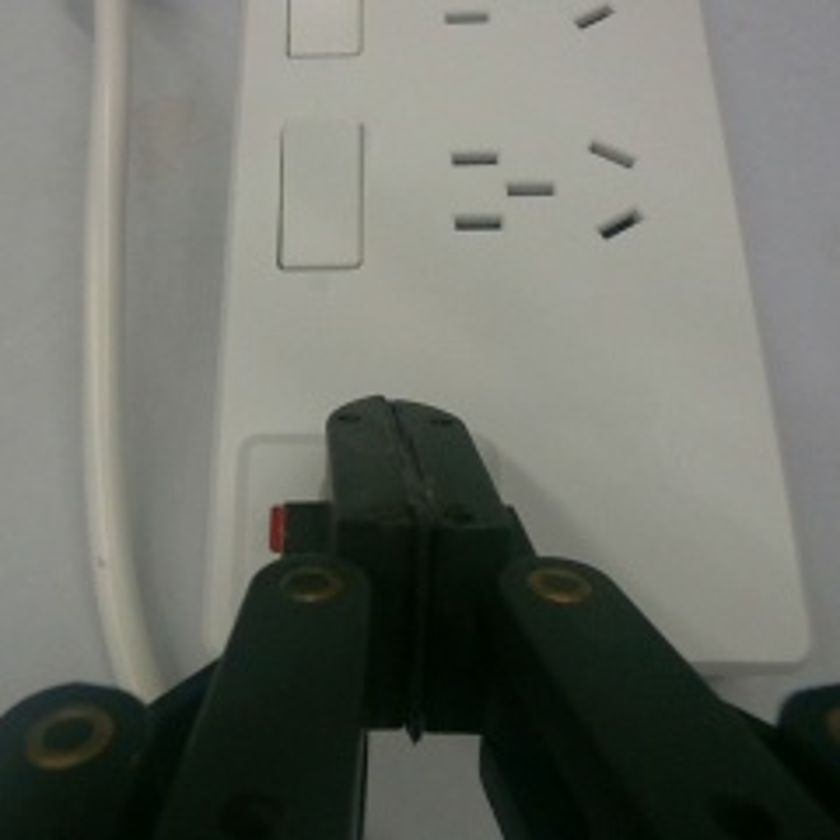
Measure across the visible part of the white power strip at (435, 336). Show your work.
True size ≈ 8.3 cm
Endpoints: (222, 336), (757, 336)
Apparent size = 757 - 222 = 535 px
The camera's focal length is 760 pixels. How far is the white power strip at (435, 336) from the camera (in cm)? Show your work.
Distance = focal length × true size / apparent size = 760 × 8.3 / 535 = 11.8 cm
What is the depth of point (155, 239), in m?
0.15
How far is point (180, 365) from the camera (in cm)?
14.5
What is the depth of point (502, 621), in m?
0.07
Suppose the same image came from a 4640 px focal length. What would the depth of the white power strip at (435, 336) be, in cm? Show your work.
Distance = focal length × true size / apparent size = 4640 × 8.3 / 535 = 72.0 cm
